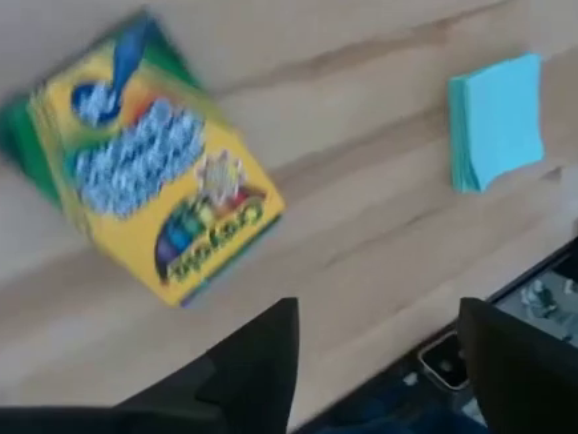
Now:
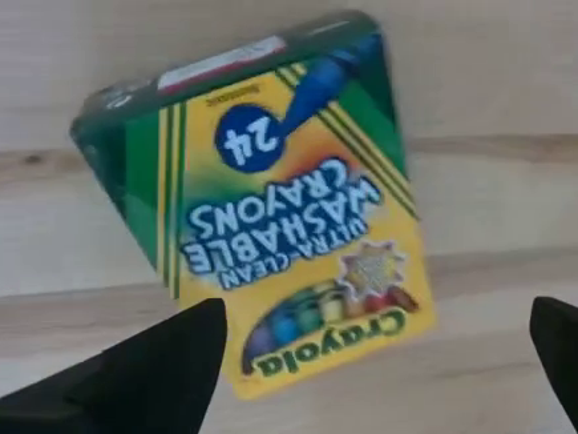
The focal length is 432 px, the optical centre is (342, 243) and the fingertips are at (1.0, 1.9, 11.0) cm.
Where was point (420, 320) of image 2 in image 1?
[272, 204]
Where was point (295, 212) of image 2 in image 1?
[147, 148]
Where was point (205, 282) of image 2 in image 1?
[105, 219]
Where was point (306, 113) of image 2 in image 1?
[126, 75]
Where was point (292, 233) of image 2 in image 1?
[151, 165]
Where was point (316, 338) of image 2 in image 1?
[205, 240]
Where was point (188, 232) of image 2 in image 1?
[78, 182]
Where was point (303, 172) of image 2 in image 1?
[141, 115]
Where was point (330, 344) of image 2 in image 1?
[216, 242]
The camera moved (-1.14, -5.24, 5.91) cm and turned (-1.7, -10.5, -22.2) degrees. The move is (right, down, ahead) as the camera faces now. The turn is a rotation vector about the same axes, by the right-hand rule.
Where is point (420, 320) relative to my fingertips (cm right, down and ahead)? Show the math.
In image 1: (272, 204)
Lens distortion: small
Corrected for the turn = (272, 204) rotated by (1.7, 10.5, 22.2) degrees = (372, 183)
Disparity in y = 183 - 320 = -137 px
Pixels from centre = 183 - 243 = -60 px
Depth = (focal length * move down - pixels from centre * move ahead) / disparity = (432 * (-5.24) - (-60) * 5.91) / (-137) = (-2263.68 - (-354.6)) / (-137) = -1909.08 / (-137) = 13.9 cm
Right of the camera = (x - centre x) * depth / focal length = (420 - 342) * 13.9 / 432 = 2.5 cm
Down from the camera = (y - centre y) * depth / focal length = (320 - 243) * 13.9 / 432 = 2.5 cm
Offset = (right, down, depth) - fingertips = (2.5, 2.5, 13.9) - (1.0, 1.9, 11.0) = (1.5, 0.6, 2.9) cm
Is that point where the fingertips would close? no
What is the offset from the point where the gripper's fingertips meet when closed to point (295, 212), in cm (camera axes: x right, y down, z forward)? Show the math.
In image 1: (147, 148)
Lens distortion: small
Corrected for the turn = (147, 148) rotated by (1.7, 10.5, 22.2) degrees = (282, 91)
Disparity in y = 91 - 212 = -121 px
Pixels from centre = 91 - 243 = -152 px
Depth = (focal length * move down - pixels from centre * move ahead) / disparity = (432 * (-5.24) - (-152) * 5.91) / (-121) = (-2263.68 - (-898.32)) / (-121) = -1365.36 / (-121) = 11.3 cm
Right of the camera = (x - centre x) * depth / focal length = (295 - 342) * 11.3 / 432 = -1.2 cm
Down from the camera = (y - centre y) * depth / focal length = (212 - 243) * 11.3 / 432 = -0.8 cm
Offset = (right, down, depth) - fingertips = (-1.2, -0.8, 11.3) - (1.0, 1.9, 11.0) = (-2.2, -2.7, 0.3) cm
Is that point where the fingertips would close? no
